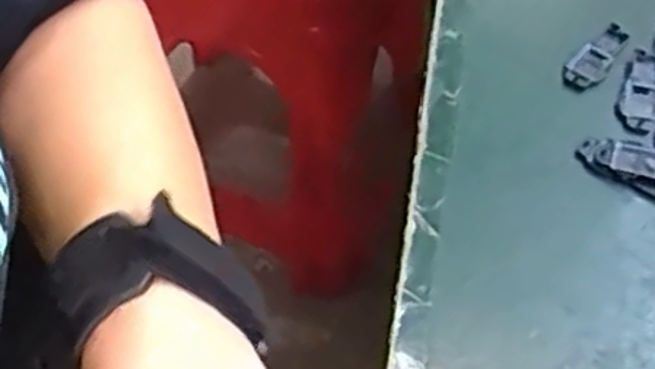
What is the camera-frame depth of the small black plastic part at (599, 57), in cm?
38.5
